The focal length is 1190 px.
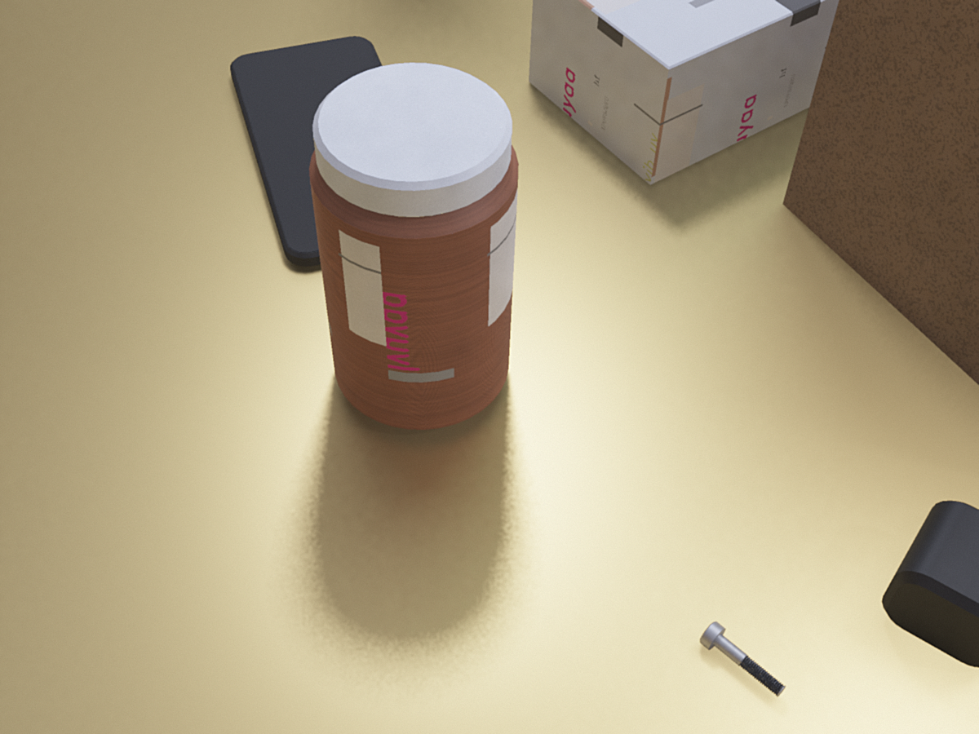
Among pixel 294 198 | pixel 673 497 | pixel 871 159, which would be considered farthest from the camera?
pixel 294 198

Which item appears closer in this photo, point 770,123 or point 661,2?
point 661,2

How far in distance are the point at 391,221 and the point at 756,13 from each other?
0.25 metres

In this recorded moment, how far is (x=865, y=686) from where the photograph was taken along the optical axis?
1.321 feet

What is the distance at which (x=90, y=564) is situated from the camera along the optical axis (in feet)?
1.40

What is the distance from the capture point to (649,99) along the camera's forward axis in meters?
0.54

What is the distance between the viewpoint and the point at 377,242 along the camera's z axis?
38.7 cm

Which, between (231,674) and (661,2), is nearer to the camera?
(231,674)

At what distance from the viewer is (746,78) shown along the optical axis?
555mm

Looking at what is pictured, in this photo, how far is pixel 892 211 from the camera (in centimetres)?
49.5

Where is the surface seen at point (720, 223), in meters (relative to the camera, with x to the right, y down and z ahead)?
(0.107, -0.067, 0.550)

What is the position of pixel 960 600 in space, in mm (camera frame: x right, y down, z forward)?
(154, 76, 388)

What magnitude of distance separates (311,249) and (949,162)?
0.27m

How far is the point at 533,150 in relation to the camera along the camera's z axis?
1.905 ft

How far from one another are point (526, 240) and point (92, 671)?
0.855 ft

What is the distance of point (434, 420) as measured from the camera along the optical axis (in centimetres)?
45.8

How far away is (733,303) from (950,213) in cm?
9.6
